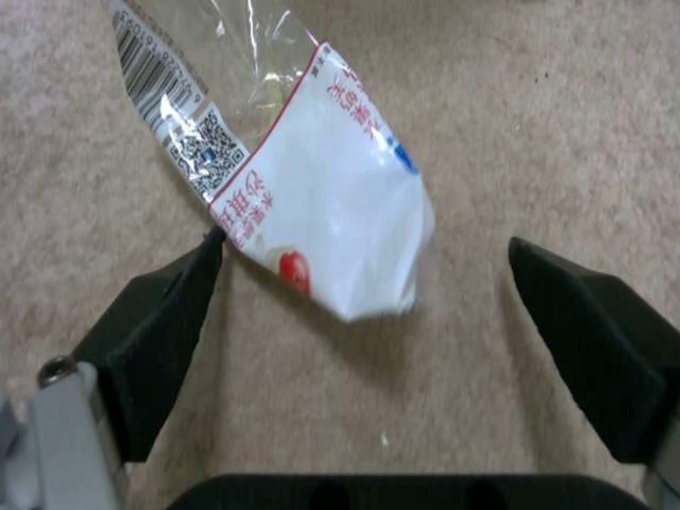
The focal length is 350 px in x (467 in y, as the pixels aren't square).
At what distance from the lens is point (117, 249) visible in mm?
127

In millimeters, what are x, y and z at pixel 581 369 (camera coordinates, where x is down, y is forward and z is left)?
(22, 87, -61)

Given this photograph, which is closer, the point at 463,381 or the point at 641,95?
the point at 463,381

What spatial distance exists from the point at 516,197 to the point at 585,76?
0.07 metres

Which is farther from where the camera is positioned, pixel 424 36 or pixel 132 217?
pixel 424 36

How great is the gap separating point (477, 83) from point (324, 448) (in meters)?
0.14

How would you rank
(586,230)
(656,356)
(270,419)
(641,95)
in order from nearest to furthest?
(656,356)
(270,419)
(586,230)
(641,95)

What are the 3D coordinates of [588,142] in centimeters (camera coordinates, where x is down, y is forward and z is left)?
(-3.8, 15.4, -11.1)

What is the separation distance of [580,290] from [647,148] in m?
0.11

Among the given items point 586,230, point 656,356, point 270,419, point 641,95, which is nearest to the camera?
point 656,356

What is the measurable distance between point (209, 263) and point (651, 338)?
4.54 inches

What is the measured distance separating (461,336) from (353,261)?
4.6cm

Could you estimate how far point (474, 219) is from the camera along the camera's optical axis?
13.8 centimetres

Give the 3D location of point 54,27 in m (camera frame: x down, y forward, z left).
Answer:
(-0.080, 0.161, 0.134)

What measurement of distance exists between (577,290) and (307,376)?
81 millimetres

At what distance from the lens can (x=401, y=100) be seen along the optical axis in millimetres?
157

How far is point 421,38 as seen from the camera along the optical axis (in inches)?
6.74

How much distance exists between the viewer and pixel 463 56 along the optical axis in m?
0.17

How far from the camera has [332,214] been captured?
11.2 cm

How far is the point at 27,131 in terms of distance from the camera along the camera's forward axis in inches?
5.53

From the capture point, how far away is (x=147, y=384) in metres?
0.08

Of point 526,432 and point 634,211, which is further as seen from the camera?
point 634,211

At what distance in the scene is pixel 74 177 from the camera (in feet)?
0.44
